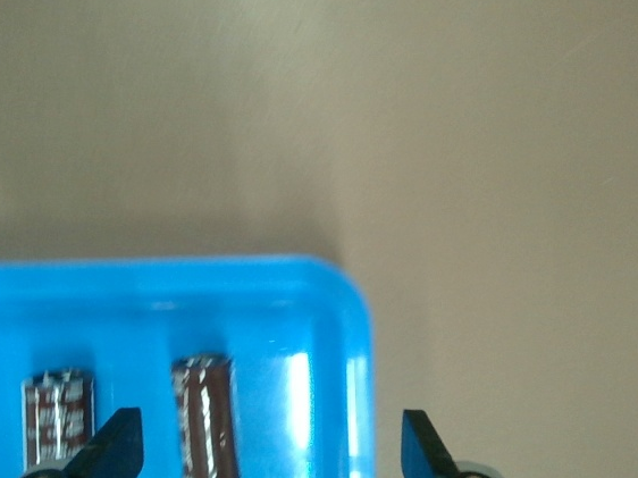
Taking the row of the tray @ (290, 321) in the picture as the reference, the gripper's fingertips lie below it.
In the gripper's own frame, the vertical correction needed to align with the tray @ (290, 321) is 2.8 cm up.
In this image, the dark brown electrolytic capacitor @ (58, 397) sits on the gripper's left.
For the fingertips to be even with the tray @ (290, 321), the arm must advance 7.0 cm.
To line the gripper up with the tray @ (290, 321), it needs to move 0.5 cm right.
